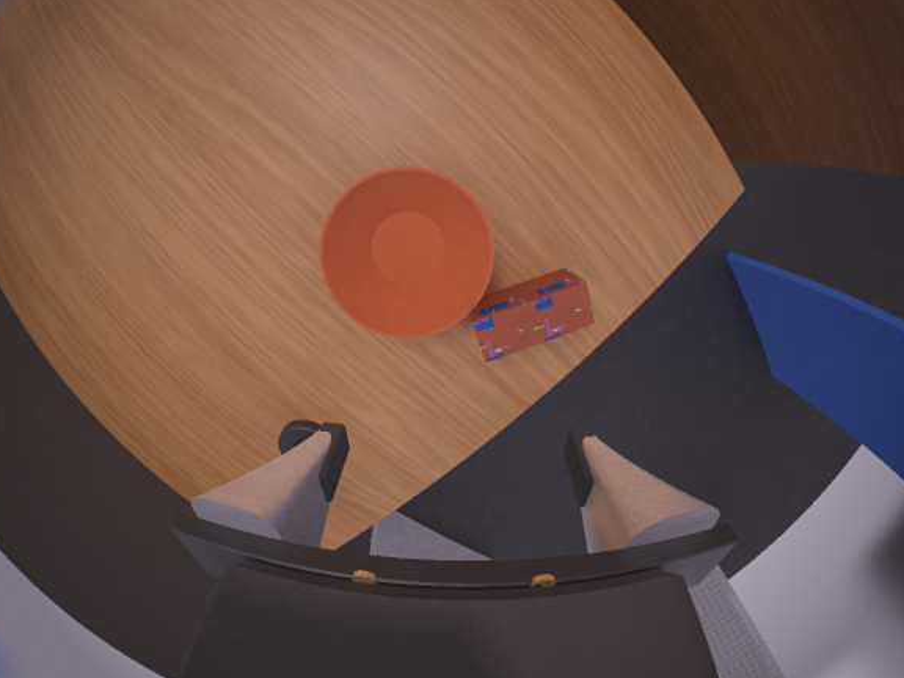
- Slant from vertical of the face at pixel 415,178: 39 degrees
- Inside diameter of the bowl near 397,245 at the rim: 6.7 in
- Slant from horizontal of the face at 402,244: 0 degrees
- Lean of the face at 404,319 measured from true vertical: 40 degrees
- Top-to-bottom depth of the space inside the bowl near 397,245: 2.0 in
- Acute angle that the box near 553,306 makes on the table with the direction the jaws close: 20 degrees
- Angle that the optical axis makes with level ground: 67 degrees
